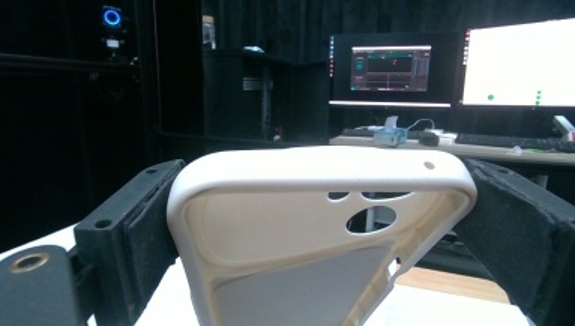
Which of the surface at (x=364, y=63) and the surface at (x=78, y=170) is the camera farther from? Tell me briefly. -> The surface at (x=364, y=63), by depth.
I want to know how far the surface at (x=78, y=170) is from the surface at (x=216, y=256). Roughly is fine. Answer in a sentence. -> I'd say 1.6 m.
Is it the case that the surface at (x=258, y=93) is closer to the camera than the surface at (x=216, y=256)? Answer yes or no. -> No.
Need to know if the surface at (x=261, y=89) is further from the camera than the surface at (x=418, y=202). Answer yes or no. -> Yes.
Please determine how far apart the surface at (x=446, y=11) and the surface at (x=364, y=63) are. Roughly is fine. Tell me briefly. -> About 0.6 m, straight-line.
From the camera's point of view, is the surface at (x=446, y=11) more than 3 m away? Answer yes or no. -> No.
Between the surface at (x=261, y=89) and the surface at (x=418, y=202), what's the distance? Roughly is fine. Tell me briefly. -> Roughly 2.2 m.
